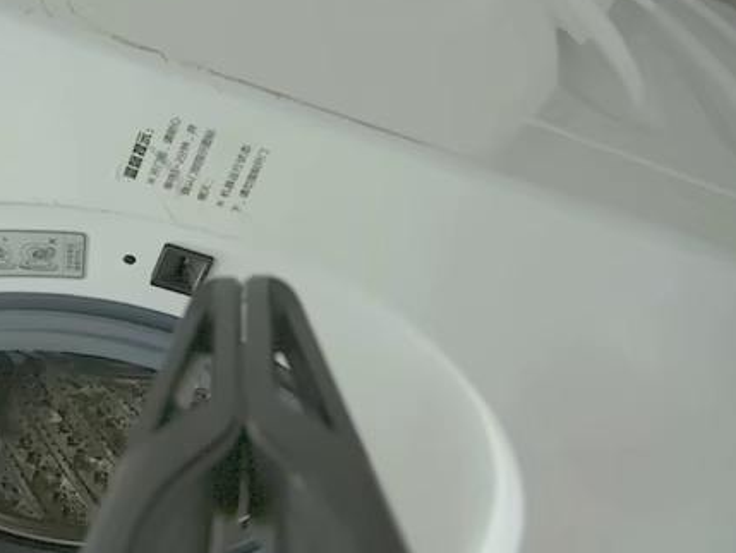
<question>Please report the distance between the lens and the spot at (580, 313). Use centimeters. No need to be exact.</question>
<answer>37</answer>
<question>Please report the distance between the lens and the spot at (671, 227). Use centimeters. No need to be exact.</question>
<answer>35</answer>
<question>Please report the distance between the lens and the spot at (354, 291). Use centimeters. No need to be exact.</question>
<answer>34</answer>
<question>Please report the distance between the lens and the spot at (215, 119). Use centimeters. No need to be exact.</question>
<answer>29</answer>
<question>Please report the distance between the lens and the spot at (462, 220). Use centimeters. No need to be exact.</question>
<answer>33</answer>
